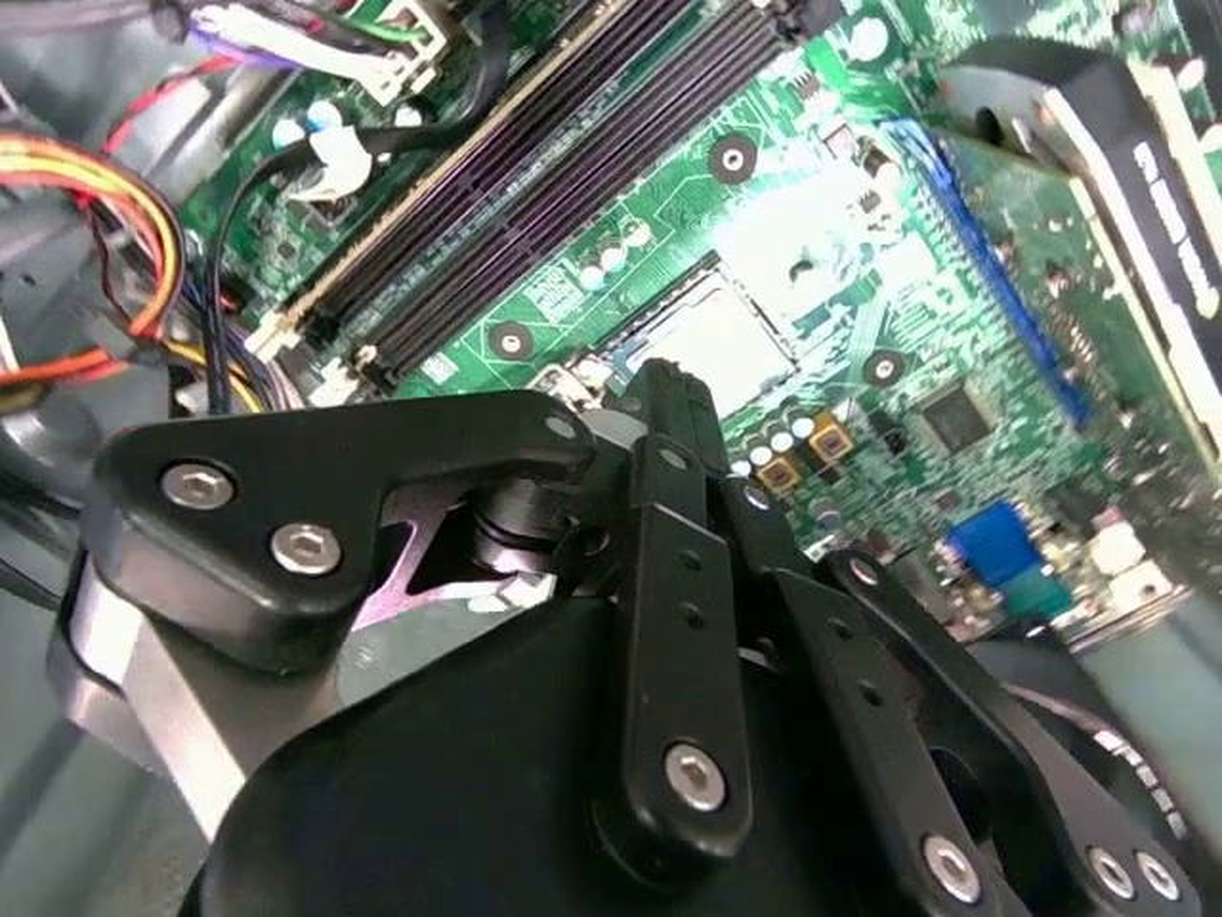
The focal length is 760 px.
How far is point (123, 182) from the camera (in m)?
0.153
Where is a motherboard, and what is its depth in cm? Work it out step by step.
Pixel: (774, 209)
Edges: (241, 316), (1165, 316)
Size in pixels = 1165 - 241 = 924 px
Real size ≈ 20.9 cm
Depth = focal length × real size / size in pixels = 760 × 20.9 / 924 = 17.2 cm
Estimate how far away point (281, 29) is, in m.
0.129
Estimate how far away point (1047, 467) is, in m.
0.236
